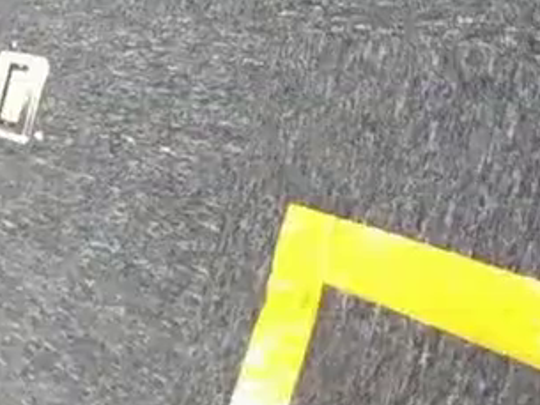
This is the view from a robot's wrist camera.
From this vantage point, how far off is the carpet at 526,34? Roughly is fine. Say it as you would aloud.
fifty-eight centimetres

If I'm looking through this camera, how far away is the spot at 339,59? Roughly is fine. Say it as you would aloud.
sixty-seven centimetres

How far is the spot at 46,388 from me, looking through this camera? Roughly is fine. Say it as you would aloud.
eighty-six centimetres

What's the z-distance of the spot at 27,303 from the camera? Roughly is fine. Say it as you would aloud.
eighty-nine centimetres

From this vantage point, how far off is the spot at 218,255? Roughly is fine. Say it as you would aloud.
seventy-three centimetres

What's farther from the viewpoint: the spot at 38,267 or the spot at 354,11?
the spot at 38,267

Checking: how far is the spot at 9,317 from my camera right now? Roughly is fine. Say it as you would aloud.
ninety-one centimetres

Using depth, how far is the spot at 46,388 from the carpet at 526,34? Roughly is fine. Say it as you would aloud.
sixty-two centimetres

